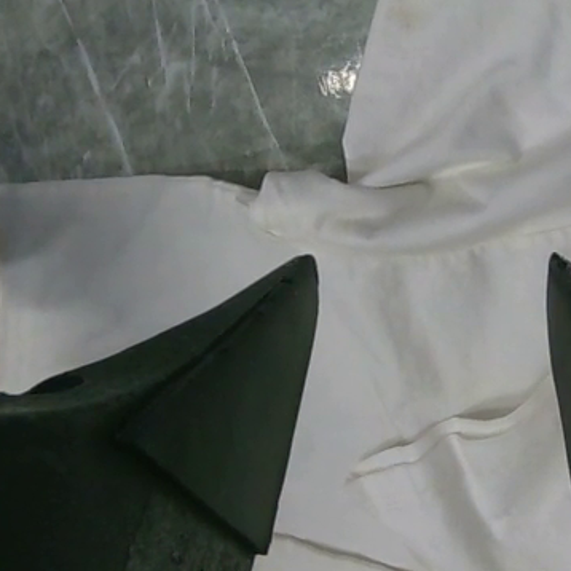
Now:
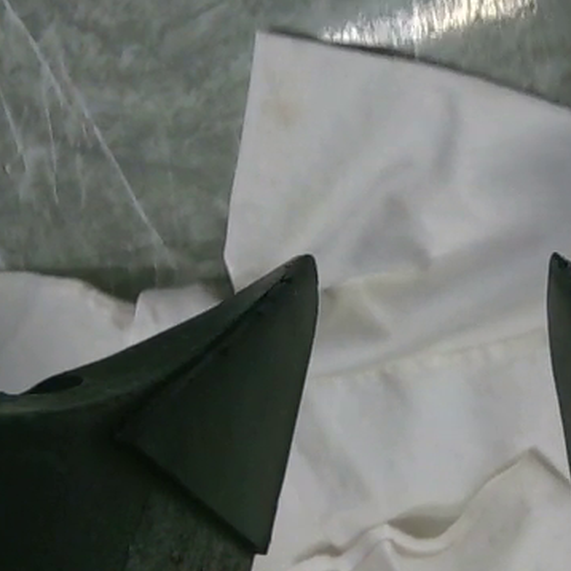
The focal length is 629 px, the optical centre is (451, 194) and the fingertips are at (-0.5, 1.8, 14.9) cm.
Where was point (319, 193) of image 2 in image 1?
[431, 88]
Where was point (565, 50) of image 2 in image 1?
out of view
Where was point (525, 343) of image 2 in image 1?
out of view
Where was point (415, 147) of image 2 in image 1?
[518, 47]
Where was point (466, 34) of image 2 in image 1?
out of view
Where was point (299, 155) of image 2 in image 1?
[416, 55]
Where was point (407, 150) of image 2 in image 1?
[511, 50]
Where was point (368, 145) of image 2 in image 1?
[477, 46]
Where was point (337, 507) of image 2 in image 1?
[411, 398]
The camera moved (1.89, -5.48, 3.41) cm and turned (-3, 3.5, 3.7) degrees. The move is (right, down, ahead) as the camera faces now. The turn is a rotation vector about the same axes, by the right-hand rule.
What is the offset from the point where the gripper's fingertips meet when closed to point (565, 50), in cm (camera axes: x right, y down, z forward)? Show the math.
Same point in image 1: out of view, so can't triangulate
Estimated depth ≈ 18.3 cm
Right of the camera = (x − centre x) × depth / focal length = (565 − 451) × 18.3 / 629 = 3.3 cm
Down from the camera = (y − centre y) × depth / focal length = (50 − 194) × 18.3 / 629 = -4.2 cm
From the fingertips = (right, down, depth) − fingertips = (3.3, -4.2, 18.3) − (-0.5, 1.8, 14.9) = (3.8, -6.0, 3.4) cm
Between the fingers? no
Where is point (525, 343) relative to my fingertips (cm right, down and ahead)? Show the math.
Same point in image 1: out of view, so can't triangulate
Estimated depth ≈ 22.3 cm
Right of the camera = (x − centre x) × depth / focal length = (525 − 451) × 22.3 / 629 = 2.6 cm
Down from the camera = (y − centre y) × depth / focal length = (343 − 194) × 22.3 / 629 = 5.3 cm
From the fingertips = (right, down, depth) − fingertips = (2.6, 5.3, 22.3) − (-0.5, 1.8, 14.9) = (3.1, 3.5, 7.4) cm
Between the fingers? no
